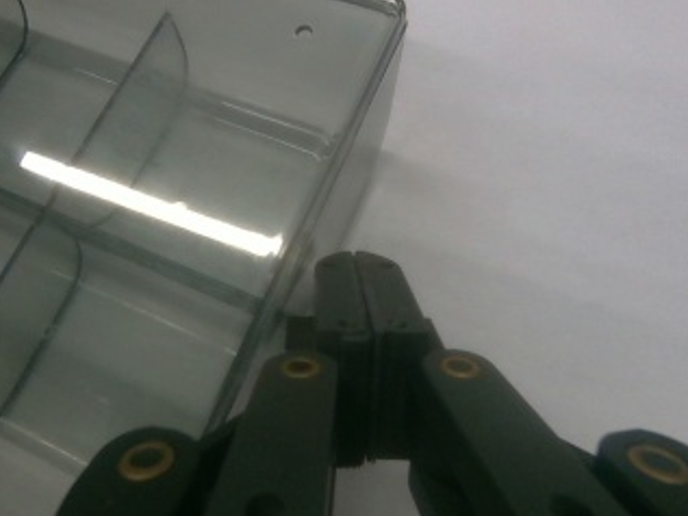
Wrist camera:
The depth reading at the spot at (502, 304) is 6 inches.
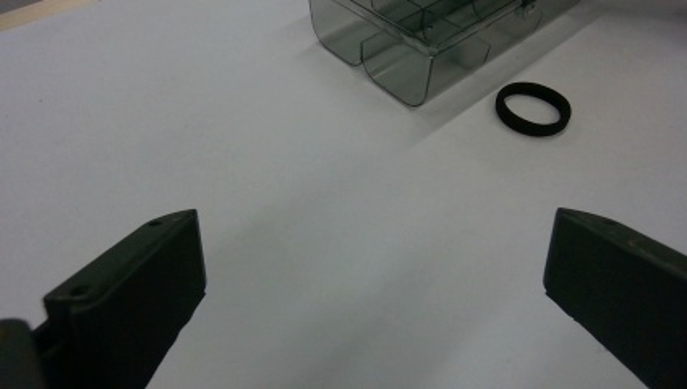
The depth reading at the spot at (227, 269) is 7 inches.
